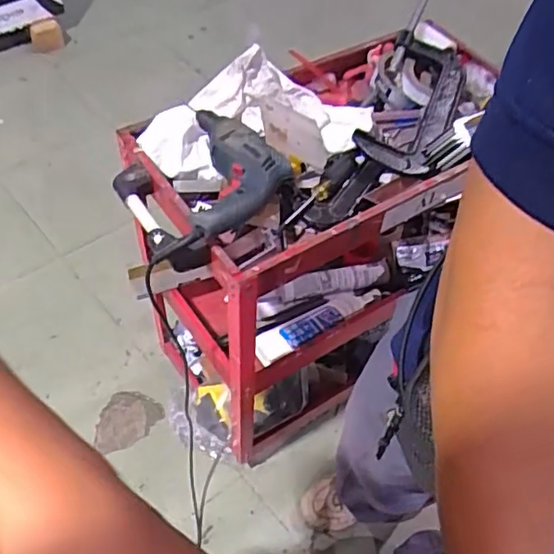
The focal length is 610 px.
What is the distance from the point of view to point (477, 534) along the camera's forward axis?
0.30 meters

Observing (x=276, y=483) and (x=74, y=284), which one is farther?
(x=74, y=284)

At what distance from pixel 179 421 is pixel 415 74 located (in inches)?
35.74

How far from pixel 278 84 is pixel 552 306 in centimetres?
78.7

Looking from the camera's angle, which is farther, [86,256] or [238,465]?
[86,256]

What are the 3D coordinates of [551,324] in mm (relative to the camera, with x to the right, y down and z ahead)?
(118, 21, 263)

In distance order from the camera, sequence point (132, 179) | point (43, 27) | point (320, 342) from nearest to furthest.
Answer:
point (132, 179) < point (320, 342) < point (43, 27)

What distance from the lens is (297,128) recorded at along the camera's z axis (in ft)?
3.19

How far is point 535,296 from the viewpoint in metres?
0.26

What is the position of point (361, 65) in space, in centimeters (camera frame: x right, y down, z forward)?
(15.8, -39.7, 118.3)

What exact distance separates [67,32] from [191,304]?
5.438 ft

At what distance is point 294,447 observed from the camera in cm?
139.1

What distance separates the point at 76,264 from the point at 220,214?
101.3cm

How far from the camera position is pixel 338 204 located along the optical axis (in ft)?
3.11

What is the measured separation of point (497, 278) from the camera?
271 mm

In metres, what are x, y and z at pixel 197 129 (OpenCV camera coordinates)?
(-0.125, -0.230, 0.982)

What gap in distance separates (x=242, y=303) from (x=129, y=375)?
788mm

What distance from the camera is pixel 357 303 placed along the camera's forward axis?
122.5cm

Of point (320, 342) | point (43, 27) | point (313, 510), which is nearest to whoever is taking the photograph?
point (320, 342)

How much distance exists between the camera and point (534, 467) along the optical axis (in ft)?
0.93

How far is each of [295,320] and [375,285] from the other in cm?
19.2

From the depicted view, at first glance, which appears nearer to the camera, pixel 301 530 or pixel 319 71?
pixel 319 71

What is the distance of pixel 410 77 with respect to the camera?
1.13 m
